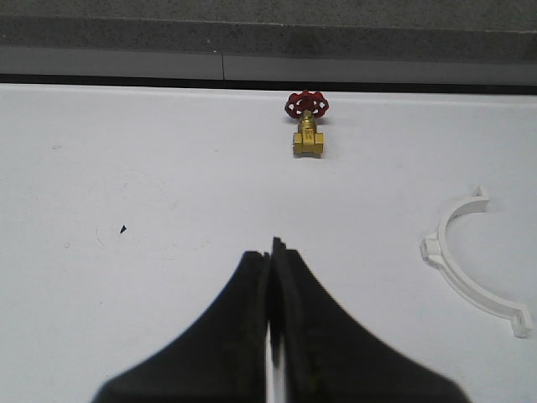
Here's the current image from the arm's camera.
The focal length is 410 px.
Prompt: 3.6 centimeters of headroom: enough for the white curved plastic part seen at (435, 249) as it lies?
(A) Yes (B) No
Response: (A)

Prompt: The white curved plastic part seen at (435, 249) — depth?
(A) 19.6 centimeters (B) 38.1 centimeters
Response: (B)

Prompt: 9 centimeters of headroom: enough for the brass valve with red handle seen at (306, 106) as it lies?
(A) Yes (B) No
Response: (A)

